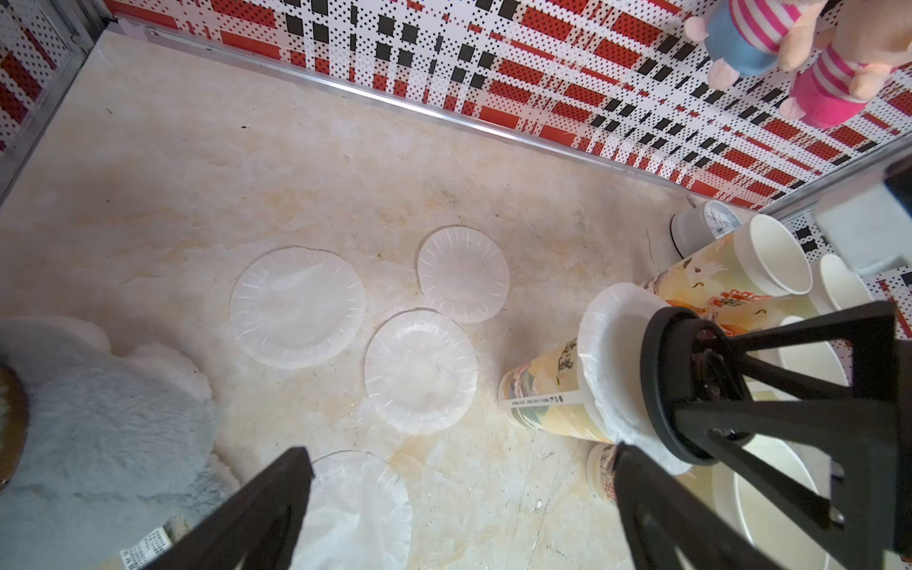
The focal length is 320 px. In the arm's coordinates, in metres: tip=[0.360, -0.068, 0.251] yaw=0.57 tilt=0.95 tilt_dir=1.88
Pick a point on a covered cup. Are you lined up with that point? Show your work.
Covered cup: pixel (542, 389)
Where the gripper would land if lowered straight down: (374, 448)
Error right in the image ≈ 0.122 m
Error up in the image ≈ 0.043 m
Image right, in the arm's axes = (cos(yaw), sin(yaw)) = (cos(0.57), sin(0.57)) = (0.842, 0.540)
Image up, in the arm's axes = (-sin(yaw), cos(yaw)) = (-0.540, 0.842)
Move = error right × image right + error up × image up = 0.122 × (0.842, 0.540) + 0.043 × (-0.540, 0.842) = (0.080, 0.102) m
Goal = tip + move = (0.360, -0.068) + (0.080, 0.102) = (0.440, 0.034) m
Length of the move = √(0.080² + 0.102²) = 0.130 m
Lined up (within 0.02 m)? 0.130 ≥ 0.02, so no
